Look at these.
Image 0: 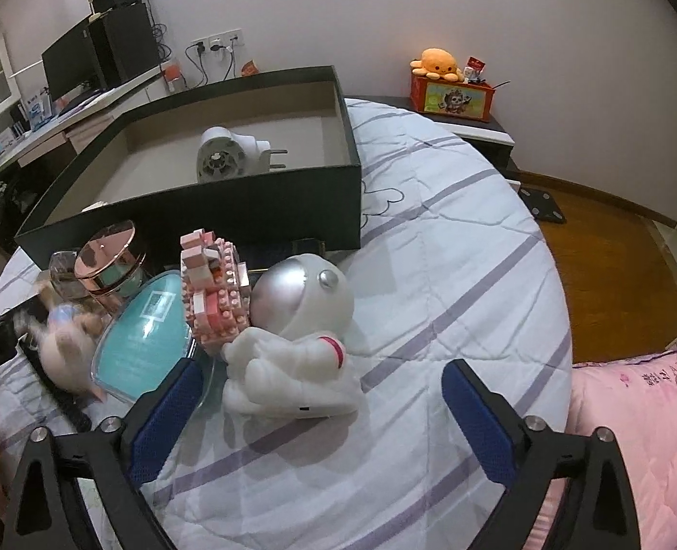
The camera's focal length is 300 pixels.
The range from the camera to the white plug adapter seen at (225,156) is 0.177 metres.
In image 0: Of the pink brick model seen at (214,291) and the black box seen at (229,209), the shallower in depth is the pink brick model.
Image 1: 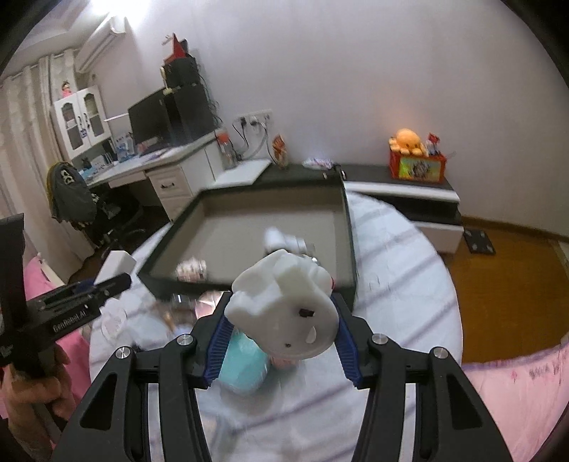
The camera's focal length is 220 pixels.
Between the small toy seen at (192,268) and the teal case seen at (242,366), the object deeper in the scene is the small toy.
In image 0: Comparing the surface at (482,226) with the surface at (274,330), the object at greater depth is the surface at (482,226).
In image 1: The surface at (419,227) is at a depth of 0.991 metres.
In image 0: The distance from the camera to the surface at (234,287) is 0.108 metres.
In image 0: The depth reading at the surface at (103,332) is 0.112 metres.
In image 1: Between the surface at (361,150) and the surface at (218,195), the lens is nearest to the surface at (218,195).
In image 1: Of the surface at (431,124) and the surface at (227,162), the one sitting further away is the surface at (227,162).
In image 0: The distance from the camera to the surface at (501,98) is 1.084 metres.
